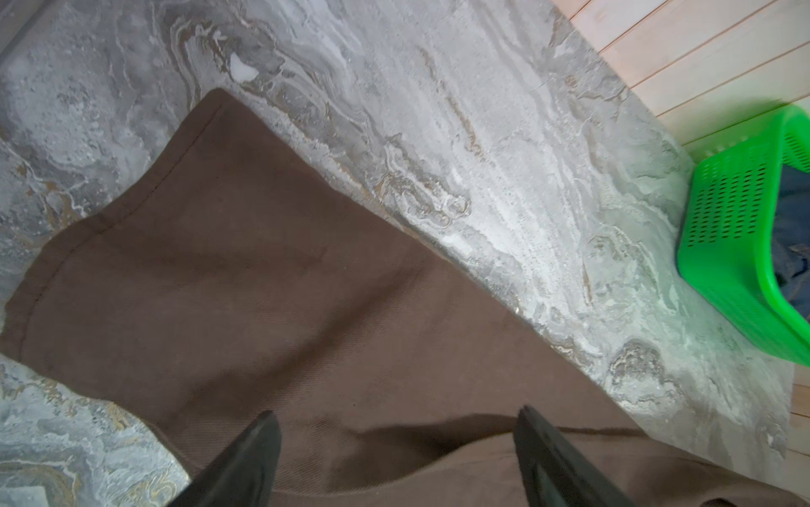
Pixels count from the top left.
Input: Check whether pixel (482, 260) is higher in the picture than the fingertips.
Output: Yes.
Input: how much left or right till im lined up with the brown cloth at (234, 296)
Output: 117 millimetres left.
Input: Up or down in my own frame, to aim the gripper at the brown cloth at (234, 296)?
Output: Down.
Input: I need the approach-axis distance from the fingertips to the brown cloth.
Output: 117 millimetres.
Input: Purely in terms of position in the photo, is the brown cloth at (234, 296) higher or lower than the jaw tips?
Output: Higher.
